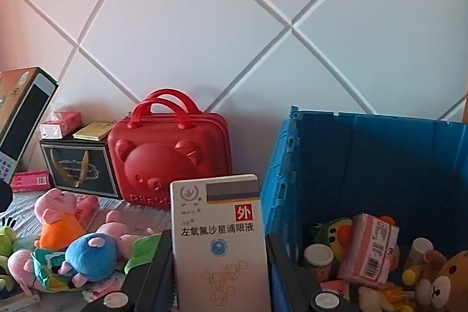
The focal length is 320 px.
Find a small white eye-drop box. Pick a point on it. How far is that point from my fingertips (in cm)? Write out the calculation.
Where the fingertips would meet: at (220, 248), depth ≈ 12.9 cm
Small white eye-drop box: at (219, 265), depth ≈ 10.1 cm
Ahead = object depth - fingertip depth = 10.1 - 12.9 = -2.8 cm
Right of the fingertips ≈ -0.1 cm
Down from the fingertips ≈ -0.2 cm
Straight-line distance = sqrt(ahead^2 + right^2 + down^2) = sqrt((-2.8)^2 + (-0.1)^2 + (-0.2)^2) = 2.8 cm
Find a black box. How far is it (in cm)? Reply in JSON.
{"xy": [79, 162], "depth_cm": 86.9}
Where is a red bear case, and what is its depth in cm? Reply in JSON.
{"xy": [166, 150], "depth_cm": 71.6}
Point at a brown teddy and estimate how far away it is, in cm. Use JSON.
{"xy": [462, 284], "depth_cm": 33.4}
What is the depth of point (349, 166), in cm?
58.6
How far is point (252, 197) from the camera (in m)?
0.108
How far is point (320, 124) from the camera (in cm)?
57.1
